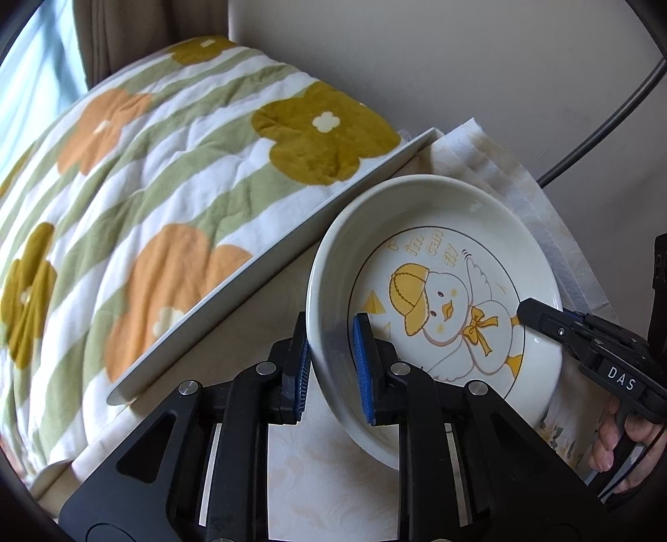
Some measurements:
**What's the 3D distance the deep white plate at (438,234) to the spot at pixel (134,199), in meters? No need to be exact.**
Roughly 0.42 m.

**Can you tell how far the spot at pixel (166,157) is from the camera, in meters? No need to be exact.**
0.35 m, roughly.

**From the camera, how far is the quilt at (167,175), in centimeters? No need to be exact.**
It's 34 cm away.

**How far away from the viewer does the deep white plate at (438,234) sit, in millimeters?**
Estimated at 141 mm.

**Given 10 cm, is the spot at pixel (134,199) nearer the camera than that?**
No.

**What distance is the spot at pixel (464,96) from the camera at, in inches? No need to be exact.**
It's roughly 16 in from the lens.

